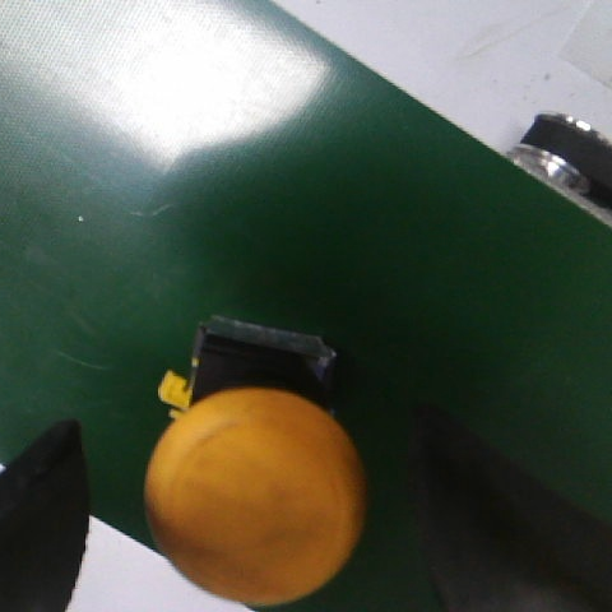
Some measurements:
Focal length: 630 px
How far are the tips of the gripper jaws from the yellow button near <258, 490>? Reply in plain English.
From the end effector fingertips to the yellow button near <258, 490> it is 8 millimetres.
